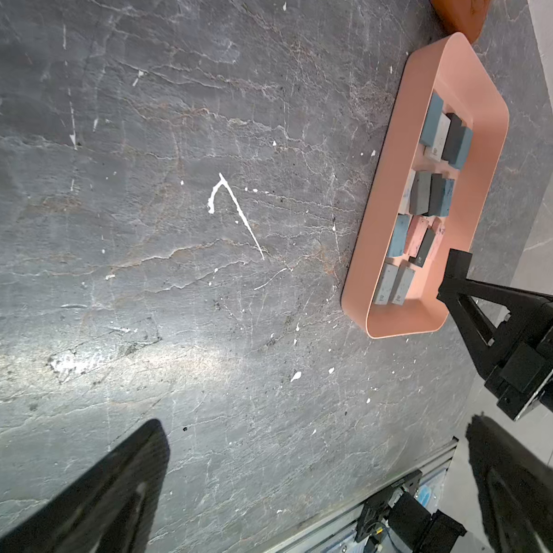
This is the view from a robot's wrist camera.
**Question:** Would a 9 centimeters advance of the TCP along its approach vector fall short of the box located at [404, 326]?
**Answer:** yes

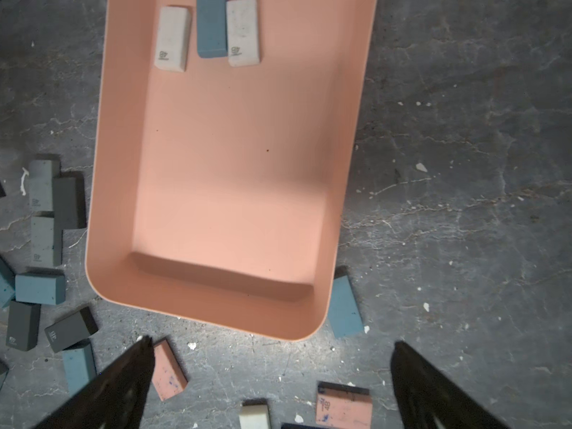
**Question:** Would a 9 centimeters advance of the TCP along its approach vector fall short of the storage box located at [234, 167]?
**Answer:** yes

